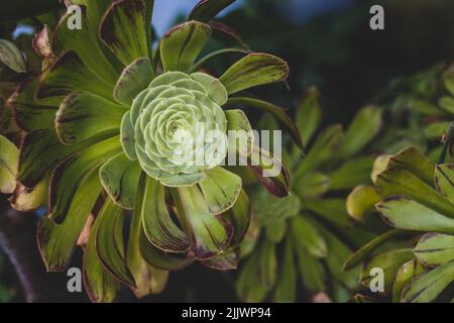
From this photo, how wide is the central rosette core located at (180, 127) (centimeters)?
6.2 cm

